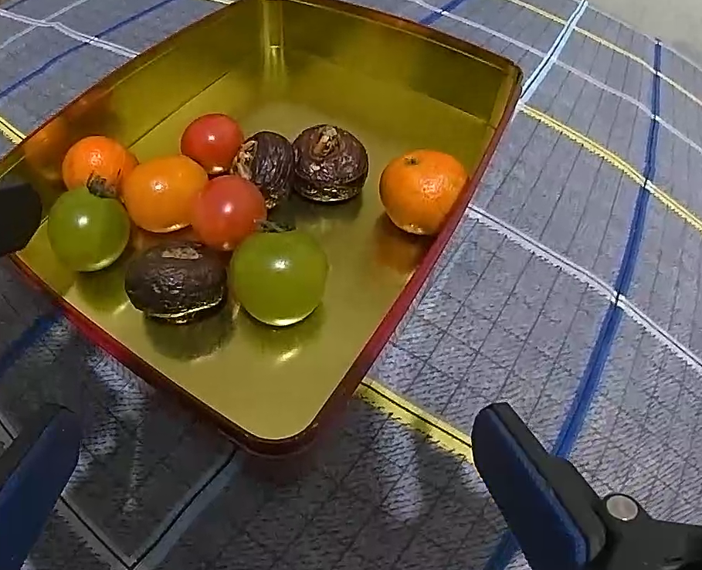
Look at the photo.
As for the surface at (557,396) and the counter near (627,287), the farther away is the counter near (627,287).
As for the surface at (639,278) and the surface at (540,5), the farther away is the surface at (540,5).
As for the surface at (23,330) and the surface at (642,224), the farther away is the surface at (642,224).
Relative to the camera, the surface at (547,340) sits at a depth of 0.195 meters.
